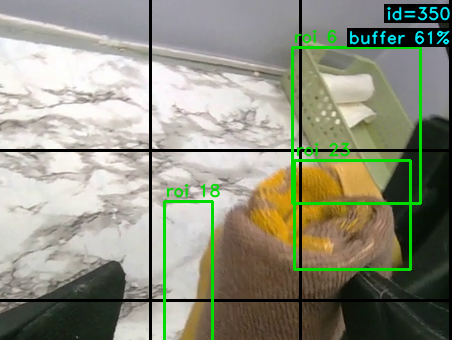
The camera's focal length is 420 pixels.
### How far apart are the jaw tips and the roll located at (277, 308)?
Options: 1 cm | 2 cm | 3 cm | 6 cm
3 cm

